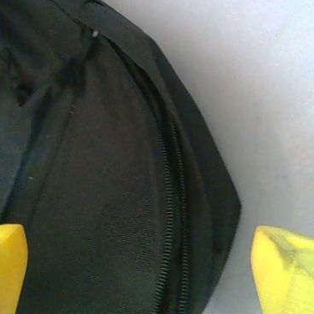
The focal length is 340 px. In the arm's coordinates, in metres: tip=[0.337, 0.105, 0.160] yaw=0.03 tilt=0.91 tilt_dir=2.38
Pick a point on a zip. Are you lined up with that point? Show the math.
Zip: pixel (169, 199)
Going straight down, the gripper lands at: (302, 203)
Gap right in the image ≈ -0.046 m
Gap up in the image ≈ 0.004 m
Image right, in the arm's axes = (cos(yaw), sin(yaw)) = (cos(0.03), sin(0.03)) = (1.000, 0.030)
Image up, in the arm's axes = (-sin(yaw), cos(yaw)) = (-0.030, 1.000)
Move = gap right × image right + gap up × image up = -0.046 × (1.000, 0.030) + 0.004 × (-0.030, 1.000) = (-0.046, 0.003) m
Target = tip + move = (0.337, 0.105) + (-0.046, 0.003) = (0.291, 0.108) m
Distance to move = √((-0.046)² + 0.003²) = 0.046 m
Lined up (within 0.02 m)? 0.046 ≥ 0.02, so no
